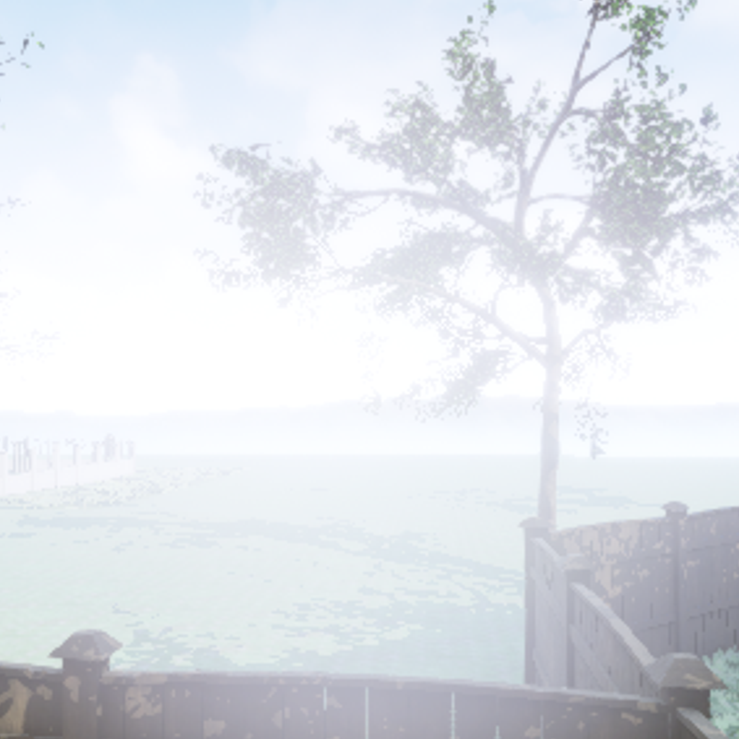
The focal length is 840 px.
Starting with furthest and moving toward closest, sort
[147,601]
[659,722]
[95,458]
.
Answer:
[95,458], [147,601], [659,722]

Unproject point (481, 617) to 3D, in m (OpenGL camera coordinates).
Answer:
(2.16, -5.00, -16.79)

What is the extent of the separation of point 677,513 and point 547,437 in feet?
25.2

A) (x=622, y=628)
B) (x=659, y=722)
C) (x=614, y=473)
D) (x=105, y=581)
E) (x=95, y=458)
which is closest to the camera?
(x=659, y=722)

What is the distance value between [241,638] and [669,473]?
55.2m

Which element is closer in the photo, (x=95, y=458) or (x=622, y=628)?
(x=622, y=628)

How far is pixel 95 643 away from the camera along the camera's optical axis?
4727 millimetres

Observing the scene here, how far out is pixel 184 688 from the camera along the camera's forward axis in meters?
4.75

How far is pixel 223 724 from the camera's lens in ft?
15.5

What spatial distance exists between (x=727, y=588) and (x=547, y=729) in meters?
10.7

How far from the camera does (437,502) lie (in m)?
41.5

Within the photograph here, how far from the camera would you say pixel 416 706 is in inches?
184

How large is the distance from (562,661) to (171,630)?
8686 millimetres

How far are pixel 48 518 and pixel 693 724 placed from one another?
32.0 meters

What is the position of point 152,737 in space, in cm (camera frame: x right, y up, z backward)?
(-129, -219, -475)

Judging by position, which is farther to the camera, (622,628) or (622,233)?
(622,233)

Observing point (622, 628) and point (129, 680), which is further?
point (622, 628)

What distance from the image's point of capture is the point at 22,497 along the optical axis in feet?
132

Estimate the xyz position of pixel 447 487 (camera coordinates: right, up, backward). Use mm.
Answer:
(4496, -7302, -51176)

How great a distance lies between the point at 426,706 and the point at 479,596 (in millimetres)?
14831

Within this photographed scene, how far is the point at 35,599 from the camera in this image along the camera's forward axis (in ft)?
56.7

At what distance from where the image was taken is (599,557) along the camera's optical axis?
38.7 ft

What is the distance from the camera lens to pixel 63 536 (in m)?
26.8
